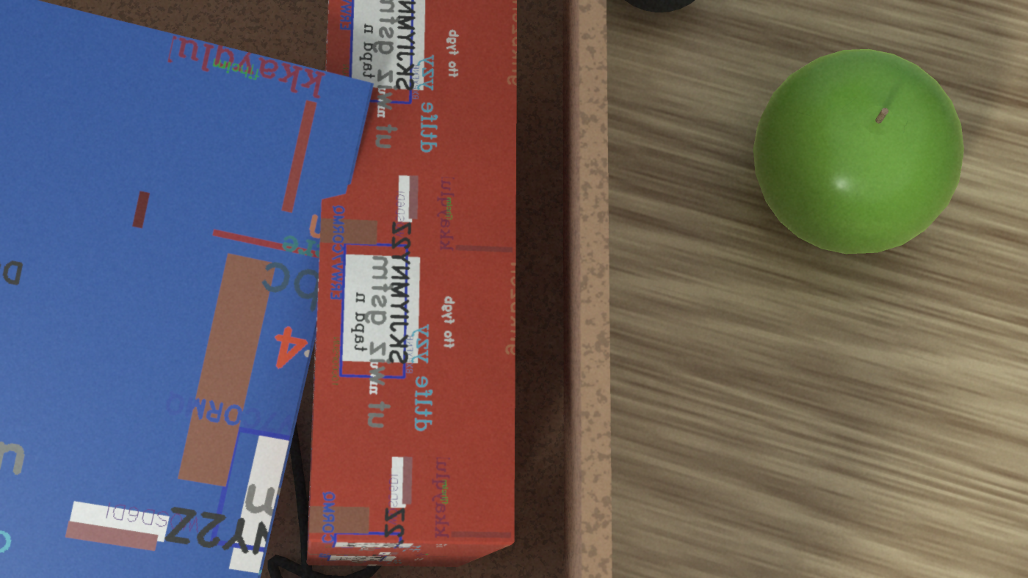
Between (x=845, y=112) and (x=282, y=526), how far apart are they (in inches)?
10.80

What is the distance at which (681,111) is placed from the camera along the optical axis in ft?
2.068

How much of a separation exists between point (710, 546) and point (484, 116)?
0.220m

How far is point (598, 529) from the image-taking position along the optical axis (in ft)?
1.222

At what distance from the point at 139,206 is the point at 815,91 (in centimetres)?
26.3

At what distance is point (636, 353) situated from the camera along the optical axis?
60.6 centimetres

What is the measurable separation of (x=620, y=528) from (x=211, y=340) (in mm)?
212

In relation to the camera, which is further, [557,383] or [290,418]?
[557,383]

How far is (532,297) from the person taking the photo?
1.999 ft

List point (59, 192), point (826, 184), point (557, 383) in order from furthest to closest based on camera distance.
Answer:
1. point (557, 383)
2. point (826, 184)
3. point (59, 192)

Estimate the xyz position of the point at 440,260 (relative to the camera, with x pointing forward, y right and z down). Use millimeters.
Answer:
(451, -23, -9)

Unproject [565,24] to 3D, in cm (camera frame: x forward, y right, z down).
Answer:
(57.5, 2.0, -10.4)

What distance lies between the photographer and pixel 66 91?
0.428 m

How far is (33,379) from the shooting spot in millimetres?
438

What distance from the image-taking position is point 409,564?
0.563 m

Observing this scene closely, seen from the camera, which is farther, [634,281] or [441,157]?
[634,281]

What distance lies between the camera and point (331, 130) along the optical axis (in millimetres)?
448
